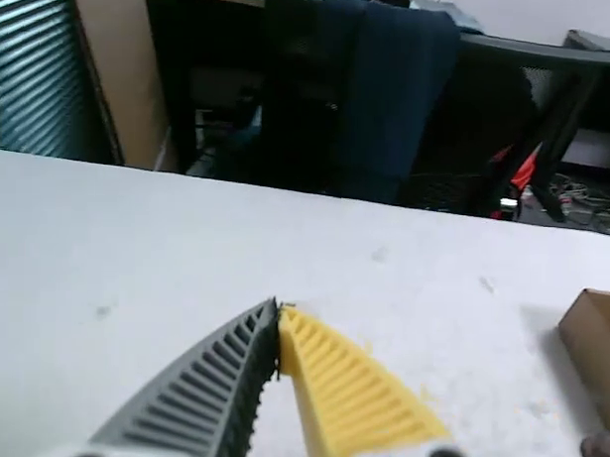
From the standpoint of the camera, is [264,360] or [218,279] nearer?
[264,360]

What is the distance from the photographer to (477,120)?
63.4cm

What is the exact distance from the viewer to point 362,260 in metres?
0.424

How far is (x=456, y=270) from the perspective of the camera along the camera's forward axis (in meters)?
0.430

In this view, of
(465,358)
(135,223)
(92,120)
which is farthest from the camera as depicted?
(92,120)

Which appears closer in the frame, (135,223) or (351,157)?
(135,223)

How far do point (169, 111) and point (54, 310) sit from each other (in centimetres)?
105.9

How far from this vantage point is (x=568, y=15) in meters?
1.716

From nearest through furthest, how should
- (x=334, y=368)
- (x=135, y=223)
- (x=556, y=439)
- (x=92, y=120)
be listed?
(x=334, y=368), (x=556, y=439), (x=135, y=223), (x=92, y=120)

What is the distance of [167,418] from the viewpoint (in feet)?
0.273

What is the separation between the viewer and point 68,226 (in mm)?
407

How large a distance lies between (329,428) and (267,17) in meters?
0.526

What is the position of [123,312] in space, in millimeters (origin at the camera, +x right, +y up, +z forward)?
(-137, -64, 342)

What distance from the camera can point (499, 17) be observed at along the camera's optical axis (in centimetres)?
170.2

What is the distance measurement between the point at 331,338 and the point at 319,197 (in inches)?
15.52

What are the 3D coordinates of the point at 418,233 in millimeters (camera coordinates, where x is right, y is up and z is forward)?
(119, -5, 469)

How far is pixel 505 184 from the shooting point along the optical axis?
71.7 cm

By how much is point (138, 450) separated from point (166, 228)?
0.365 metres

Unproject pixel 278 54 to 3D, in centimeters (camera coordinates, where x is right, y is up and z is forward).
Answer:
(-3.3, 21.2, 54.6)

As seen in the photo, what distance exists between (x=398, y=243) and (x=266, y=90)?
29.0cm

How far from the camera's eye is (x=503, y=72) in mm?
574

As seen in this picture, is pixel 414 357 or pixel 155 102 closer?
pixel 414 357

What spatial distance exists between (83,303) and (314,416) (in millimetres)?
307
